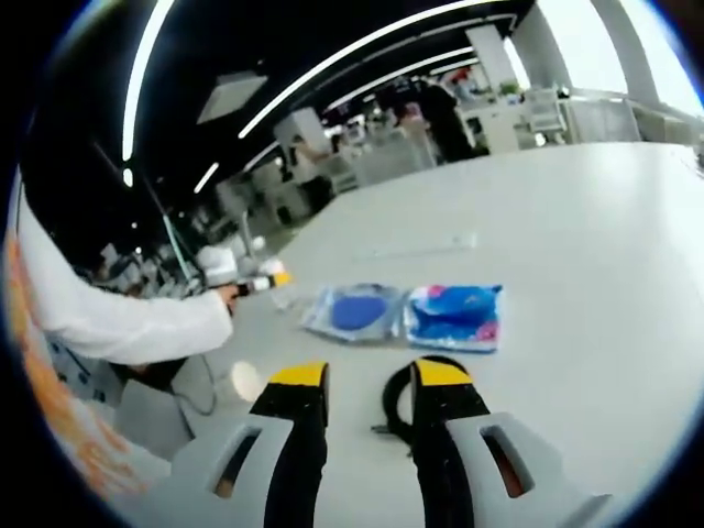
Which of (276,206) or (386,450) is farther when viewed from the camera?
(276,206)

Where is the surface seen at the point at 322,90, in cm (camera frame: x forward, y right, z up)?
(382.9, -86.4, 340.4)

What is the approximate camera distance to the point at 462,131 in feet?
7.648

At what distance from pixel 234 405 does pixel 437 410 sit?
1.447 ft

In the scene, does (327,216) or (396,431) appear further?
(327,216)

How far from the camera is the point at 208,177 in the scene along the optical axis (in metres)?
3.959

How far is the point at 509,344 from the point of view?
232 millimetres

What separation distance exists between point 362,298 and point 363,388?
0.581 feet

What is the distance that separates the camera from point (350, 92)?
395.2 cm

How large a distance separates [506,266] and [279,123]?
4.819 meters

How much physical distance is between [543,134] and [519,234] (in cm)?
295.4

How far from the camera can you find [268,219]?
15.564 ft

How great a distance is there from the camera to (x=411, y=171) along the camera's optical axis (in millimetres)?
1069

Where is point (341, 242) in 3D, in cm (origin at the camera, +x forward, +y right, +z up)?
(70.2, -7.1, 4.4)

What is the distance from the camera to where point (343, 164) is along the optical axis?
2.956 m

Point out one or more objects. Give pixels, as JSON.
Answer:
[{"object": "cable", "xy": [394, 397]}]

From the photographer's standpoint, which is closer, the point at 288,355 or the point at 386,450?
the point at 386,450

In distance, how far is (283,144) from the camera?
13.391 ft
